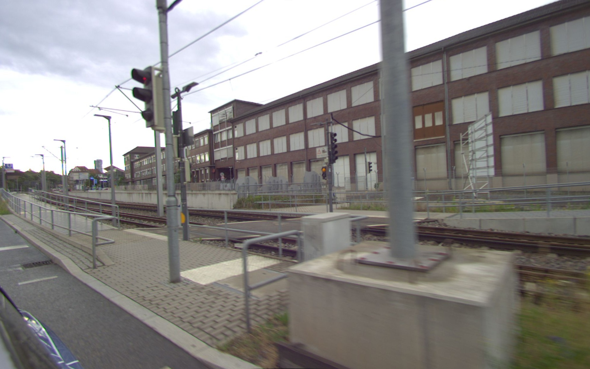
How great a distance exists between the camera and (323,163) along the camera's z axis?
4492 centimetres

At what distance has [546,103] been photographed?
26682 mm

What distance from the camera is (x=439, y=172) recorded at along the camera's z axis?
109 ft

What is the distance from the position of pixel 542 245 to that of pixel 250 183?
1686 centimetres

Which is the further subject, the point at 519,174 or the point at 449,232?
the point at 519,174

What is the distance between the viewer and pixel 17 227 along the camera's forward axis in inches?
447

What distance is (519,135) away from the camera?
28398 mm

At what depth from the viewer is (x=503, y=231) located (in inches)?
344

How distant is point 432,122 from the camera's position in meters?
33.5

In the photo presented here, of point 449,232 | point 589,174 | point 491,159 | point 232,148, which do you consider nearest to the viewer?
point 449,232

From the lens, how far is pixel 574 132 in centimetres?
2581

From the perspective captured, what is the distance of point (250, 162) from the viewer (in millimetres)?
57502

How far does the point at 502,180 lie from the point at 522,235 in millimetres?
24888

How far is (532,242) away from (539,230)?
116 inches

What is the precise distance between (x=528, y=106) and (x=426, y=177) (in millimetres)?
11015

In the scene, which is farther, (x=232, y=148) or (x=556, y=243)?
(x=232, y=148)

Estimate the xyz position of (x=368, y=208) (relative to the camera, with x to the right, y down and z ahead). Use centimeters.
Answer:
(404, 124, 1588)

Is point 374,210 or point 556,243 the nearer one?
point 556,243

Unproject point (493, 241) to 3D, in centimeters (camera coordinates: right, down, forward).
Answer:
(510, 142, 768)

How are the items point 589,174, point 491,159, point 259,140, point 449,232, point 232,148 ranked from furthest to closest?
1. point 232,148
2. point 259,140
3. point 589,174
4. point 491,159
5. point 449,232

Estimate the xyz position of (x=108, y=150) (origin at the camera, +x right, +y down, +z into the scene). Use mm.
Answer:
(-7537, -1341, 12694)

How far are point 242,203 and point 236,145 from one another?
42.5 metres

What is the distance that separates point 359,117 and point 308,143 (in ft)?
31.1
